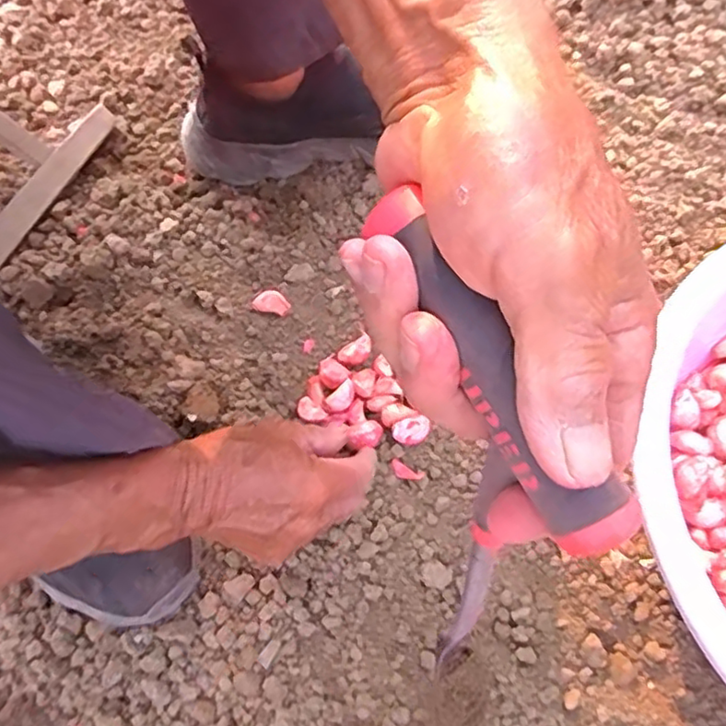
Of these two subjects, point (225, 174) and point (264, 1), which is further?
point (225, 174)

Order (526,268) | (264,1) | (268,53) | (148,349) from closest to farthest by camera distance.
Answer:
(526,268)
(264,1)
(268,53)
(148,349)

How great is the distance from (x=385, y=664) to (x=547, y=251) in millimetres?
370

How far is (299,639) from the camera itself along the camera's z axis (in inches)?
17.54

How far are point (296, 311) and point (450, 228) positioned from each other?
0.388 meters

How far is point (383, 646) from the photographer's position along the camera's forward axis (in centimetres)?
44.4

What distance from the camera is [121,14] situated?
67.6 centimetres

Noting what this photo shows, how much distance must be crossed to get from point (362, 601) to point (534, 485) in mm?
310

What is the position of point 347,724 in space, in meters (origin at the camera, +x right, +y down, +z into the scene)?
(-0.010, 0.237, 0.423)

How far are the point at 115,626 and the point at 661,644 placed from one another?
14.52 inches

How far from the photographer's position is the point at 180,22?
0.670 metres

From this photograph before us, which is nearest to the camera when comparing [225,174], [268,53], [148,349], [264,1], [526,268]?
[526,268]

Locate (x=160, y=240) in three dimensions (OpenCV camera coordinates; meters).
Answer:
(-0.177, -0.107, 0.566)

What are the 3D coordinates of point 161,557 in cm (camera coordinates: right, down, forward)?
(-13.3, 12.9, 42.6)

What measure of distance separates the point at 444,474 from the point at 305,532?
0.135 m

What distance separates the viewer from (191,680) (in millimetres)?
434

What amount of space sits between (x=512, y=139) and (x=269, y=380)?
38.9cm

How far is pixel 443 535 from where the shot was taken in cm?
47.2

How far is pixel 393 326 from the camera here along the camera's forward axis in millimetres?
188

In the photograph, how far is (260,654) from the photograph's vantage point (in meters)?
0.437

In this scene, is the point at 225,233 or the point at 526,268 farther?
the point at 225,233

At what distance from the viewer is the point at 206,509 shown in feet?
1.253

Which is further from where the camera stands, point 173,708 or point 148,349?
point 148,349
